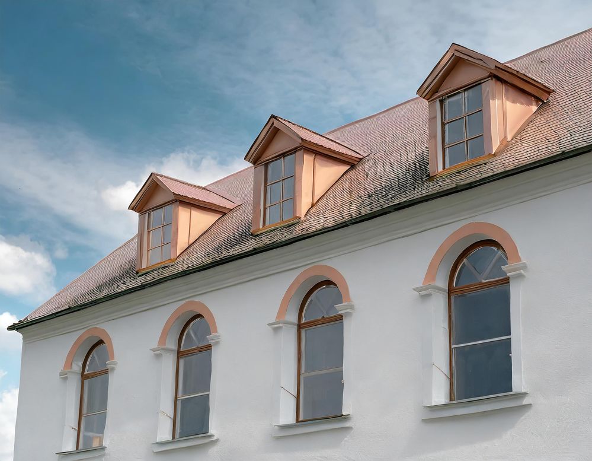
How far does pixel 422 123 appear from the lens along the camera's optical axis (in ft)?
58.4

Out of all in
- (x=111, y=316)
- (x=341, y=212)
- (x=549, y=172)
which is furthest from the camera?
(x=111, y=316)

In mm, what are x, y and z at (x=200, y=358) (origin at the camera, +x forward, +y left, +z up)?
(17484, 1758, -2359)

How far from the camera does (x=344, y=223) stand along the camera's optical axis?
48.9ft

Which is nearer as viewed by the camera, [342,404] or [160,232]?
[342,404]

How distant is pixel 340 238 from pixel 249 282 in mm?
2241

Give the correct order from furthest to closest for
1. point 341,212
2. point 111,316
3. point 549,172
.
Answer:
point 111,316
point 341,212
point 549,172

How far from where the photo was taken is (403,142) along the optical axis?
17344 millimetres

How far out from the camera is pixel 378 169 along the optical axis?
16609 mm

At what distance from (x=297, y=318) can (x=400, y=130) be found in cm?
457

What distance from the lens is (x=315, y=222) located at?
15820 mm

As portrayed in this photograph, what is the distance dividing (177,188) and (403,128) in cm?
481

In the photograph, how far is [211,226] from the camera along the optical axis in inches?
768

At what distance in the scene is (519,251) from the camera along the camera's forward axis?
501 inches

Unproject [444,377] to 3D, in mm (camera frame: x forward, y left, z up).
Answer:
(13250, -2077, -2044)

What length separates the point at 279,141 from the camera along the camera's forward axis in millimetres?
17500

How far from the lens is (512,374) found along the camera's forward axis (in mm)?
12367

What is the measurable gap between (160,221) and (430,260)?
763cm

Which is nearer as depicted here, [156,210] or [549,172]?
[549,172]

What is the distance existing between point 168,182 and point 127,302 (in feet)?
8.71

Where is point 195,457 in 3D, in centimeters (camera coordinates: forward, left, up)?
(1645, 174, -394)

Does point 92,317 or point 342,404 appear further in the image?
point 92,317

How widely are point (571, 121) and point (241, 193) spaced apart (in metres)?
8.76
